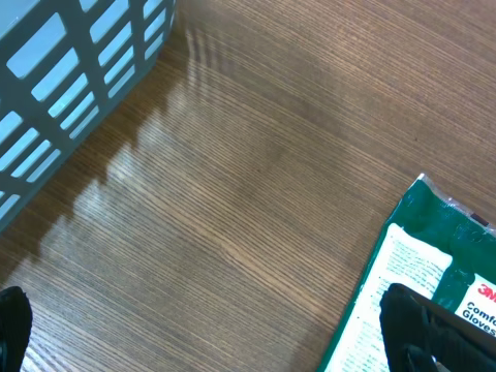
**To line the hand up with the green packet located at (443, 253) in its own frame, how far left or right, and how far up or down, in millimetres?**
right 184 / down 88

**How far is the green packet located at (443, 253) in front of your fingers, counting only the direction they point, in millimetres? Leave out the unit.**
138

